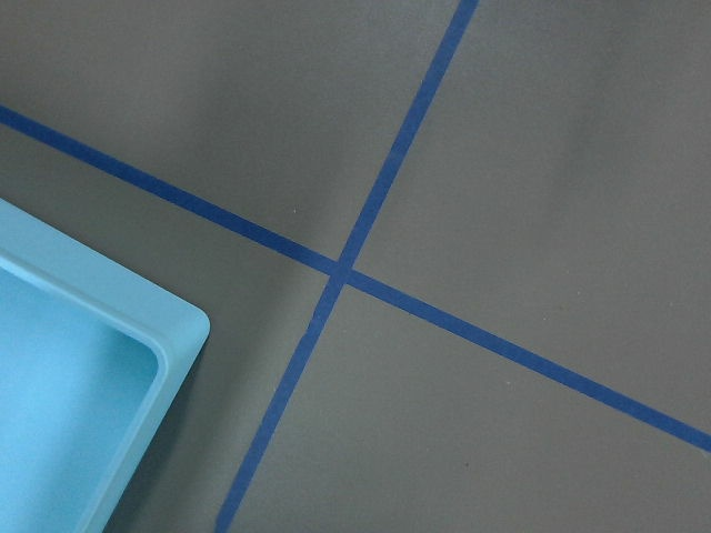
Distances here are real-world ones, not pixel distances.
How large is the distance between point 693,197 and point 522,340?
13.9cm

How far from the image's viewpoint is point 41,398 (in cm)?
32.7

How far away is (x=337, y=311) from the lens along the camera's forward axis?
1.071 ft

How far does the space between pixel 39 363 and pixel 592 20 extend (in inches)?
16.07

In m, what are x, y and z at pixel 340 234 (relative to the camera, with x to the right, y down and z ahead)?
(-0.010, -0.019, 0.324)

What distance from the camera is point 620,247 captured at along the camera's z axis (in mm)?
323

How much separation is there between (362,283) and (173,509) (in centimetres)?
19.3

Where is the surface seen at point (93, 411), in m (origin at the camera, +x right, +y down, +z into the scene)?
(-0.167, 0.094, 0.327)

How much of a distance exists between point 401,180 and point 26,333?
0.845 ft

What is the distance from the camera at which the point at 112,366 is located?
0.326m

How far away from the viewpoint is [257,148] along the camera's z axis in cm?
32.1

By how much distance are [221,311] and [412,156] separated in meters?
0.156

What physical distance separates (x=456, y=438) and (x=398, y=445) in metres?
0.038

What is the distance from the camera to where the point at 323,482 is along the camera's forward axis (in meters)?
0.333

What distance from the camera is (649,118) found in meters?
0.318

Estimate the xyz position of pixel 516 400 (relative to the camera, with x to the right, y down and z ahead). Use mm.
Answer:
(103, 87, 329)

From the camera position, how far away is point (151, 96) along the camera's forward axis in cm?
32.0

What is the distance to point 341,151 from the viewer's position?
32.0 cm
